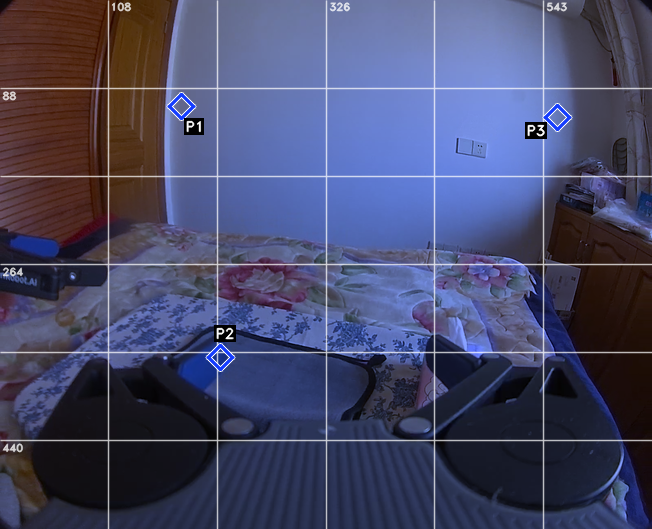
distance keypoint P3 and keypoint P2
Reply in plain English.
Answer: The 3D distance between keypoint P3 and keypoint P2 comes to 1.94 m.
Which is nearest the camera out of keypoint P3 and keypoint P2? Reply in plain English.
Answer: Looking at keypoint P3 and keypoint P2, the camera sits closer to keypoint P2.
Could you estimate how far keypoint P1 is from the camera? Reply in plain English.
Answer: In camera coordinates, keypoint P1 has a depth of 1.66 m.
